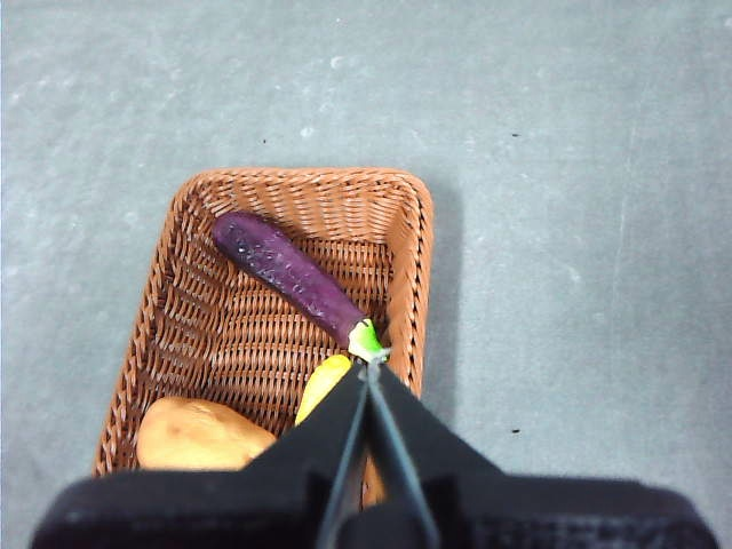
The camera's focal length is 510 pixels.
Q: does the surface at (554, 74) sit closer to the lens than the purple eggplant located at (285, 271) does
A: no
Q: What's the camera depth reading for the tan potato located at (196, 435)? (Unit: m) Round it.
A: Approximately 0.30 m.
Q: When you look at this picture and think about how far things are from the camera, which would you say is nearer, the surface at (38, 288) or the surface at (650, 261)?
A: The surface at (650, 261) is the nearer one.
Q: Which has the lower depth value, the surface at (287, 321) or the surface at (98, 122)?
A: The surface at (287, 321) is nearer.
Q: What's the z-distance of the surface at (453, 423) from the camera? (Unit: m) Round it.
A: Around 0.35 m.
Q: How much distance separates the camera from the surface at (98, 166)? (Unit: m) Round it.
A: The camera is 0.49 m from the surface at (98, 166).
